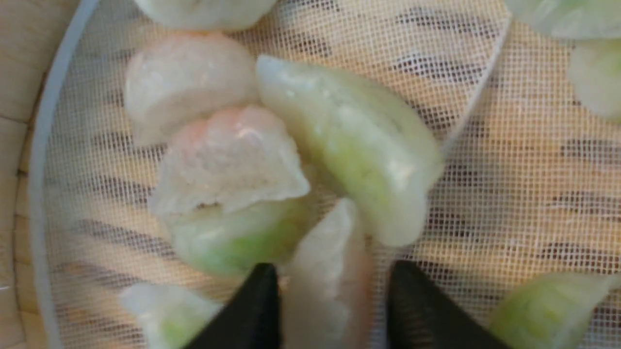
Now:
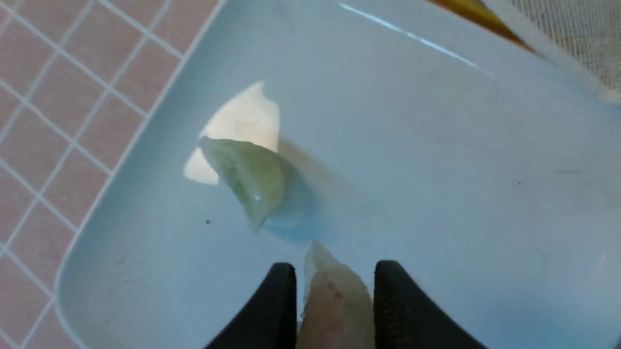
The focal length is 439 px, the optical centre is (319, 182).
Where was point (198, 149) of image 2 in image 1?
out of view
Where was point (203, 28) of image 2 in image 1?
out of view
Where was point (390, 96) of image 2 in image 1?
out of view
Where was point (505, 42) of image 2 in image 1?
out of view
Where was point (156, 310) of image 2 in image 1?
out of view
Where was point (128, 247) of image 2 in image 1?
out of view
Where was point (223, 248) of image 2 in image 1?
out of view
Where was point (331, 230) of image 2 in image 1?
out of view
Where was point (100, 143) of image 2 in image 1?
out of view
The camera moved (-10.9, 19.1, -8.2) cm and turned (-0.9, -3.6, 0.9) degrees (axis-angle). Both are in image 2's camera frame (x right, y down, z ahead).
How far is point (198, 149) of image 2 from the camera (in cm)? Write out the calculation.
Match in image 1: out of view, so can't triangulate
Estimated depth: about 25.6 cm
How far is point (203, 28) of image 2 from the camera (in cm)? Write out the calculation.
Match in image 1: out of view, so can't triangulate
Estimated depth: about 26.5 cm
